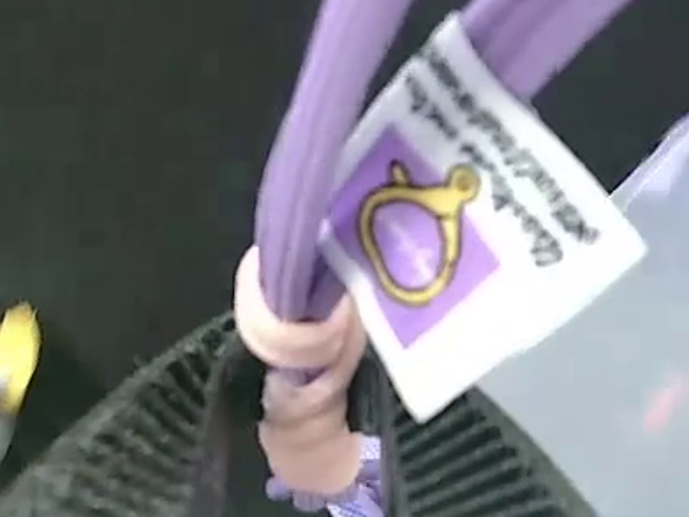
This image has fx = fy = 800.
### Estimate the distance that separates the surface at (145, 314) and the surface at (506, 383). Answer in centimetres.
14.8

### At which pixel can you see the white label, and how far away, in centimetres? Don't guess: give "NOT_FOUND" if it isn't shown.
(459, 219), 8.5 cm

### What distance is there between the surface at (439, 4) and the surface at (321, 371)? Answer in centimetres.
27.6

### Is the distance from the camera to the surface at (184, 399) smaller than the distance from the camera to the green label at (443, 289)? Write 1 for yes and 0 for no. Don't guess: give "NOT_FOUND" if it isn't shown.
NOT_FOUND

